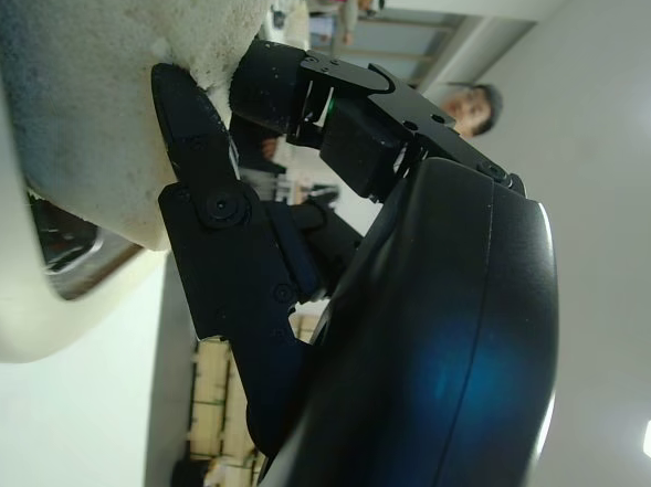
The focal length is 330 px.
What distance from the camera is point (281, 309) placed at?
0.071 m

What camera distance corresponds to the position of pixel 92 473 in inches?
15.64

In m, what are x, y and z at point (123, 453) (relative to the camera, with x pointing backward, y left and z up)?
(-0.468, 0.287, -0.297)

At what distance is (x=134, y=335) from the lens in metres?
0.473

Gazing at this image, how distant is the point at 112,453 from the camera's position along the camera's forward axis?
0.441m

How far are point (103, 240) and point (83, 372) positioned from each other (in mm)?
328

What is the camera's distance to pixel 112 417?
43.3cm

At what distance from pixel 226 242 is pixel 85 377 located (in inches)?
16.45

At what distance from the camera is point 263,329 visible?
7.0cm

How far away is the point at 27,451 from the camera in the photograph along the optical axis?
0.964 feet

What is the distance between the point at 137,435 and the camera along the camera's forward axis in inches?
19.90

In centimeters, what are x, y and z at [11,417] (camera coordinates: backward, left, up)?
(-27.5, 26.9, -15.0)

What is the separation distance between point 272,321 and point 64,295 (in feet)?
0.281

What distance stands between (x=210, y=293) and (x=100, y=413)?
46.4 centimetres

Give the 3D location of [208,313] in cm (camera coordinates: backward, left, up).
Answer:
(-7.0, 2.5, -1.5)

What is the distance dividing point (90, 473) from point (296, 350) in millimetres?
495

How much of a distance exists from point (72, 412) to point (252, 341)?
0.419 metres

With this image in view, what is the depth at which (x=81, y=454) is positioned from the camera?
1.227 ft
